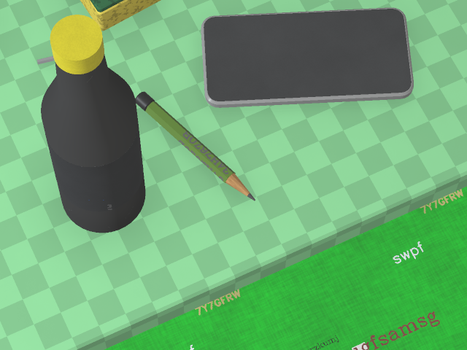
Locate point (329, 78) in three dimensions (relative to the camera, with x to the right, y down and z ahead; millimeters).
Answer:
(70, -71, 1113)

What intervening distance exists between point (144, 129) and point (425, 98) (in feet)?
0.681

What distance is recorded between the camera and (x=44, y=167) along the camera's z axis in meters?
1.091

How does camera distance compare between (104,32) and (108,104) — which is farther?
(104,32)

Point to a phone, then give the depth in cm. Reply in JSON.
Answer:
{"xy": [306, 57], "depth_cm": 112.0}

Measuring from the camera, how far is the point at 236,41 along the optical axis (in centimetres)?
112.4

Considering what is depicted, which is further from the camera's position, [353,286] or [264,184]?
[353,286]

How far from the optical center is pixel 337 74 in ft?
3.657

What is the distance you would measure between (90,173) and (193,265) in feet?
0.409

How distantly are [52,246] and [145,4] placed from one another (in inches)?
7.87

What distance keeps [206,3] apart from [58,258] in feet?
0.752

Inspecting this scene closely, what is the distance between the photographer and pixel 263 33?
1.127 metres

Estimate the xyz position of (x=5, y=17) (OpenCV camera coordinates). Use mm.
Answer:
(-171, -118, 1140)

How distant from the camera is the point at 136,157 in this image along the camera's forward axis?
3.279ft

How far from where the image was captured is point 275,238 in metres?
1.071

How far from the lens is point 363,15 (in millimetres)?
1134

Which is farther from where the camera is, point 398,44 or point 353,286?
point 353,286

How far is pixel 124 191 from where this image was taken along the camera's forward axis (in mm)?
1020
